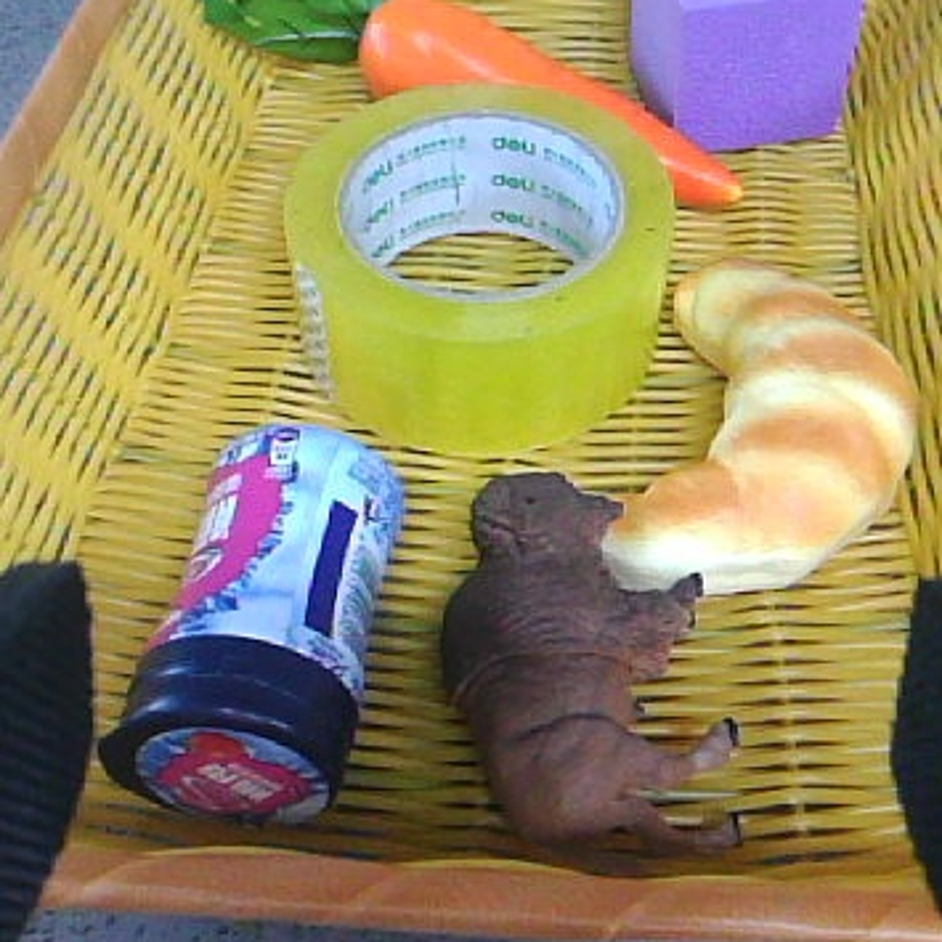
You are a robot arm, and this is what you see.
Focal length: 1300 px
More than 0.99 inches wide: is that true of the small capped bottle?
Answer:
Yes.
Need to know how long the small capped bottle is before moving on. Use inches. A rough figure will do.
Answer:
3 inches.
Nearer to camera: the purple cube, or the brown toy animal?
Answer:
The brown toy animal.
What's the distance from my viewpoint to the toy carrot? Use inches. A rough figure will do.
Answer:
17 inches.
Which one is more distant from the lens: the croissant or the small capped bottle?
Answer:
The croissant.
